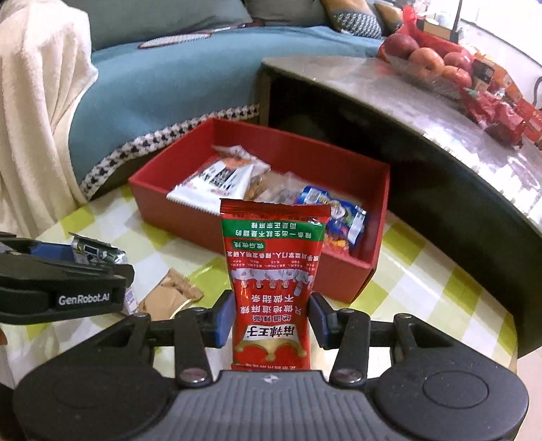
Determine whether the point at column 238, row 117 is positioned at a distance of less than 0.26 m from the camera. nope
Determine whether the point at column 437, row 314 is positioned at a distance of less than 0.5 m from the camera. yep
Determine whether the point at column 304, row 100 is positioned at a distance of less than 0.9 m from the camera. yep
